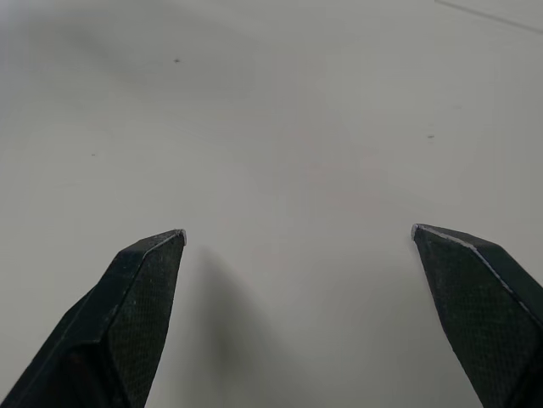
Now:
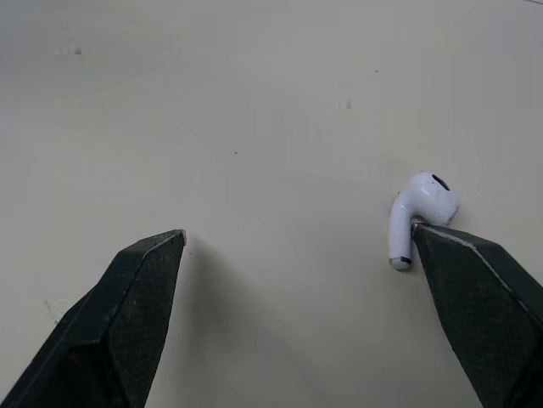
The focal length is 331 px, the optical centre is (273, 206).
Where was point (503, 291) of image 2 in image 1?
on the gripper
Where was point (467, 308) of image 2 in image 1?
on the gripper
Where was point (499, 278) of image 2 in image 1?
on the gripper
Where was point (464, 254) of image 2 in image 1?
on the gripper
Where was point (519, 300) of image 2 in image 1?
on the gripper
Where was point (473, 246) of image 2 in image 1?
on the gripper
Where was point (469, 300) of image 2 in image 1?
on the gripper
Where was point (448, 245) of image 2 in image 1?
on the gripper
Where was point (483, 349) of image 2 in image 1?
on the gripper
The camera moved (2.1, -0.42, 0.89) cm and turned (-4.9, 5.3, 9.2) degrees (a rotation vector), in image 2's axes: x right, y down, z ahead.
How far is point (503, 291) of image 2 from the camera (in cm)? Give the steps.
Same point in image 1: it moves with the camera, so can't triangulate
Depth ≈ 6.2 cm
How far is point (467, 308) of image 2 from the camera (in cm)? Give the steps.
Same point in image 1: it moves with the camera, so can't triangulate
Depth ≈ 7.3 cm
